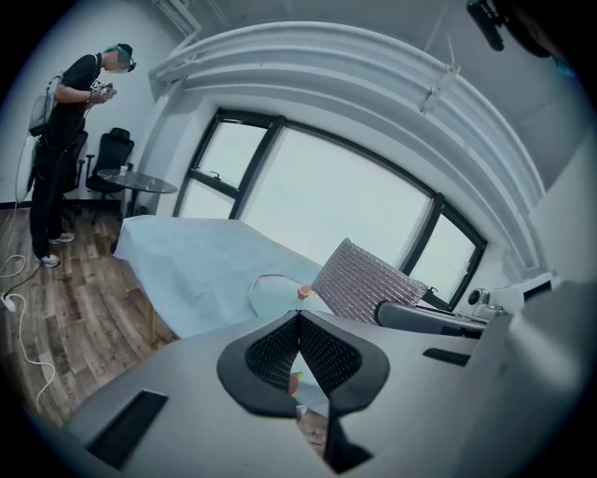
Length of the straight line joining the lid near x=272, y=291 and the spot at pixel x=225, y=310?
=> Approximately 17.9 cm
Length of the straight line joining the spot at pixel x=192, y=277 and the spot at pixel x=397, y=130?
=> Approximately 140.3 cm
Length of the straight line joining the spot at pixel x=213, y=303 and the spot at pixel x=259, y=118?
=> Approximately 172.9 cm
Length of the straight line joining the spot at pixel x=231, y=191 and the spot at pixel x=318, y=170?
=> Approximately 90.0 cm
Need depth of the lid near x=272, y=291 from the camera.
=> Approximately 43.5 cm
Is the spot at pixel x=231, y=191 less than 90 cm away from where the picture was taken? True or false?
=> False
